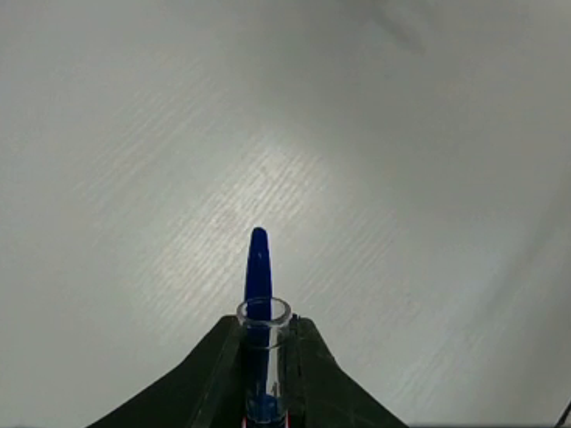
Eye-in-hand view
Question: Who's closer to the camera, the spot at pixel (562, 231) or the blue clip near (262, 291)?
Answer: the blue clip near (262, 291)

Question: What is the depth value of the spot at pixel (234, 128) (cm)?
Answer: 39.2 cm

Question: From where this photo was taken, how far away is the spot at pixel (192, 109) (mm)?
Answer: 389 mm

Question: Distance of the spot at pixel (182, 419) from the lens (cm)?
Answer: 8.3 cm

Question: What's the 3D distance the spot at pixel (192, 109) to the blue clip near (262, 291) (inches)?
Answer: 10.8 in

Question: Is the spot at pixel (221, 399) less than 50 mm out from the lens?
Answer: no

